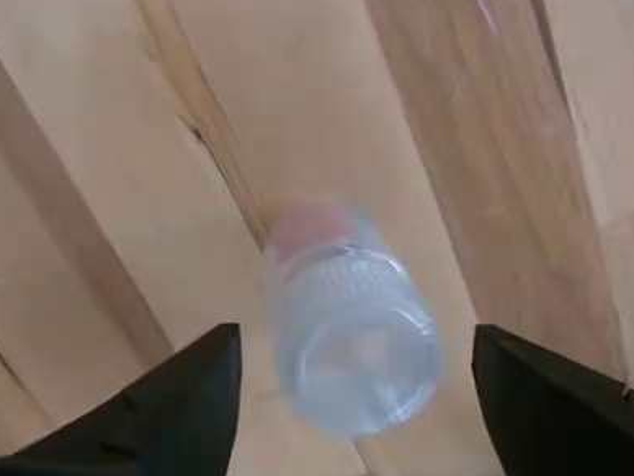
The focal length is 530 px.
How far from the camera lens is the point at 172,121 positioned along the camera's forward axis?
0.140 meters

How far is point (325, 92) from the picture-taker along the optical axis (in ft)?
0.464

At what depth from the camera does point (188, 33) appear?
0.439ft

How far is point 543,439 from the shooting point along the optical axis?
79 mm

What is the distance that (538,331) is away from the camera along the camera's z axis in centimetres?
16.9

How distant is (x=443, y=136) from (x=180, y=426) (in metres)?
0.109

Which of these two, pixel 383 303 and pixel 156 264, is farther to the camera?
pixel 156 264

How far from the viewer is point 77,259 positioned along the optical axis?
0.485ft

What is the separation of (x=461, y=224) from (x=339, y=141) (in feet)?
0.145

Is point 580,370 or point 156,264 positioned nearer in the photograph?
point 580,370

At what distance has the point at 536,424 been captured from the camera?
0.080 metres

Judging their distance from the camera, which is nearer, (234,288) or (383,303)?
(383,303)

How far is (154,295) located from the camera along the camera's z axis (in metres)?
0.153

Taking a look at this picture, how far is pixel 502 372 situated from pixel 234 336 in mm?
49

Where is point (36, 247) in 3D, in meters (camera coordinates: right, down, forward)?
(-0.078, 0.003, 0.146)

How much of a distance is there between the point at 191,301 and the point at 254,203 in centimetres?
3.5

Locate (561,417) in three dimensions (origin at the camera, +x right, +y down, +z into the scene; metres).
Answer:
(0.035, 0.025, 0.074)
